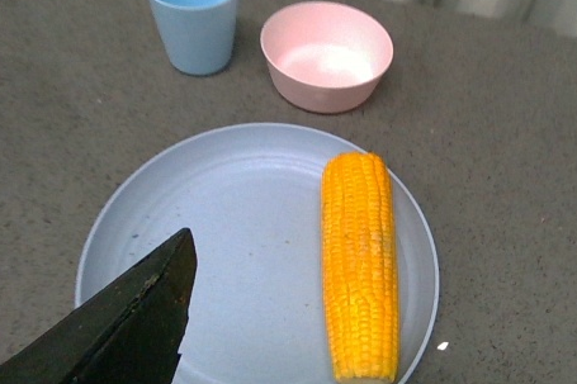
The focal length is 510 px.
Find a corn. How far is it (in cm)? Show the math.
Pixel: (359, 252)
Edge pixels: (323, 271), (396, 268)
Span in pixels = √((396 − 323)² + (271 − 268)²) = 73 px
Physical span ≈ 4.5 cm
Depth = focal length × physical span ÷ span in pixels = 510 × 4.5 ÷ 73 = 31.4 cm
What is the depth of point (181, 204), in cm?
35.6
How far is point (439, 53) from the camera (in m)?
0.534
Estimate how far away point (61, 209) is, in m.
0.354
